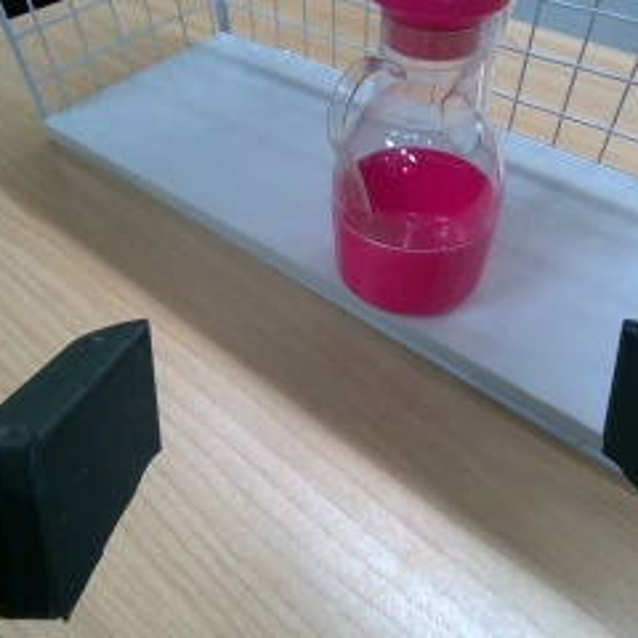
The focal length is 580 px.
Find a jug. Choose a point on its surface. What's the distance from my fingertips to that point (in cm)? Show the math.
Where the fingertips would meet: pixel (377, 352), depth ~ 11.2 cm
Jug: pixel (416, 174), depth ~ 18.9 cm
Ahead = object depth - fingertip depth = 18.9 - 11.2 = 7.7 cm
Right of the fingertips ~ 1.9 cm
Down from the fingertips ~ -5.4 cm
Distance = sqrt(ahead**2 + right**2 + down**2) = sqrt(7.7**2 + 1.9**2 + (-5.4)**2) = 9.6 cm
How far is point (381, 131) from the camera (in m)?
0.184
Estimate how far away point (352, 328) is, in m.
0.254
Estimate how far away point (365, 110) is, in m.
0.187
